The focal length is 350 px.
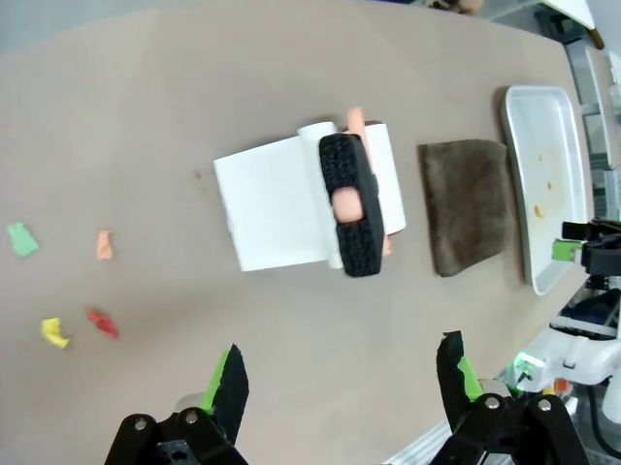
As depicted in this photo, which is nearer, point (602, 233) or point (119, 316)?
point (119, 316)

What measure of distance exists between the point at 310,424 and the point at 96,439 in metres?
0.230

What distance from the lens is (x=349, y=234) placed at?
190 millimetres

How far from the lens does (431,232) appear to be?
0.417 metres

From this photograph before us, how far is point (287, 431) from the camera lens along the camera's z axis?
34.6cm

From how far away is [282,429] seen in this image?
34.3 cm

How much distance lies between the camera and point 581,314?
1775 millimetres

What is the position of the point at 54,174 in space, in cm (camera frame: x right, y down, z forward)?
(-21.1, -5.2, 23.3)

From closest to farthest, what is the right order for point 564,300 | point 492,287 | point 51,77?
point 51,77, point 492,287, point 564,300

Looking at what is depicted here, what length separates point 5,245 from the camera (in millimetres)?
215

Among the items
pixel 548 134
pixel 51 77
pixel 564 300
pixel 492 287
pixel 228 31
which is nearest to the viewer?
pixel 51 77

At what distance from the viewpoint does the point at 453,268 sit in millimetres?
415

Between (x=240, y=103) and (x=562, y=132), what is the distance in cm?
66.8

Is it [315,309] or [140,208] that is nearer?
[140,208]

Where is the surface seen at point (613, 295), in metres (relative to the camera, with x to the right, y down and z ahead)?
(1.963, 0.377, 1.653)

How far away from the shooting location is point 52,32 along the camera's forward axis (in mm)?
214

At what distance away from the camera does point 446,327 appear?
0.445m

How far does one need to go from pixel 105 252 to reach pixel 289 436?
270 millimetres

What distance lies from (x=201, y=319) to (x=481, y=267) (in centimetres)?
38.6

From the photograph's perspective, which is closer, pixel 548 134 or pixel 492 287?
pixel 492 287

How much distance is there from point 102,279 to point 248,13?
0.932 ft

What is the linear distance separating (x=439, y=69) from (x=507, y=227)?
0.245 metres

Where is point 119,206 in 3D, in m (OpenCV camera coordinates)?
(-0.158, -0.026, 0.262)
